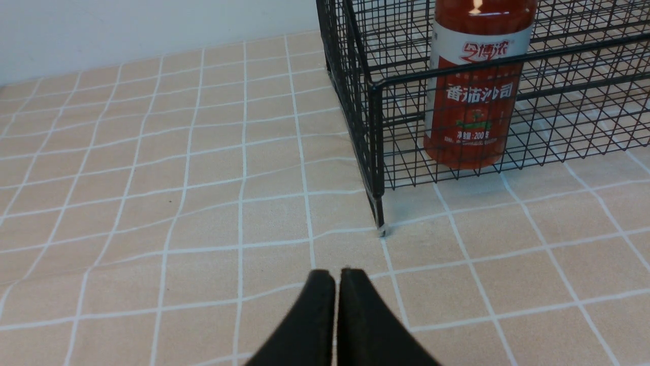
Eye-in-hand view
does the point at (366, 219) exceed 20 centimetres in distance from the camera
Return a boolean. True
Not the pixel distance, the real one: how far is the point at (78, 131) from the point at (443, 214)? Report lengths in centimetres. About 36.0 centimetres apart.
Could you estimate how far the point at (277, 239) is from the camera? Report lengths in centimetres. The camera is 32.4 centimetres from the point at (277, 239).
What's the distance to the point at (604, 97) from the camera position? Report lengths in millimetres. About 415 millimetres from the camera.
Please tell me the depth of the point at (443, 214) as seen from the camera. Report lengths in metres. Around 0.328 metres.
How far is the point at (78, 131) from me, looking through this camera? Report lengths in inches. 17.9 inches.
